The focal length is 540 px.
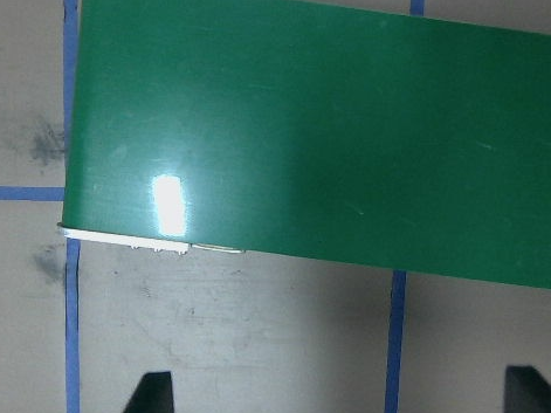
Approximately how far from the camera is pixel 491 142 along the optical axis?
1.056 ft

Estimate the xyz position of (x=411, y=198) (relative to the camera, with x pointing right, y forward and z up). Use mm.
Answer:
(82, 325, 5)

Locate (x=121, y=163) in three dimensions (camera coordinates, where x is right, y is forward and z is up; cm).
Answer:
(-9.2, 32.4, 2.6)

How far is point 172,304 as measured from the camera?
410mm

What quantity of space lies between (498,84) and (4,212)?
352 mm

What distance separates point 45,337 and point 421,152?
0.306 meters

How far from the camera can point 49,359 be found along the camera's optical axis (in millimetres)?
418

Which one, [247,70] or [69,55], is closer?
[247,70]

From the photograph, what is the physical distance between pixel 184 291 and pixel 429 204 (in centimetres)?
19.2

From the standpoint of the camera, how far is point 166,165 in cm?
32.4

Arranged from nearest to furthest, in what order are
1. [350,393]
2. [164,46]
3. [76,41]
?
[164,46]
[76,41]
[350,393]

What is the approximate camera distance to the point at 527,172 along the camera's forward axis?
324 mm

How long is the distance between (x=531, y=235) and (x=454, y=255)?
0.049 meters

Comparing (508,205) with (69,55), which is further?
(69,55)

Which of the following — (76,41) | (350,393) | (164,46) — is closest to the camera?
(164,46)

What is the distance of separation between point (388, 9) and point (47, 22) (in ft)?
0.791

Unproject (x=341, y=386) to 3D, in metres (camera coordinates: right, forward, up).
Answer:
(0.050, 0.415, -0.137)

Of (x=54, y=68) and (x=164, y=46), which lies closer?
(x=164, y=46)

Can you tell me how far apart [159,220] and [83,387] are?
0.580ft

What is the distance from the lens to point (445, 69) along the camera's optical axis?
0.317m

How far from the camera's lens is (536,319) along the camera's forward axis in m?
0.404

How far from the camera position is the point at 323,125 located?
0.321 m

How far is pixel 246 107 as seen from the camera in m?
0.320
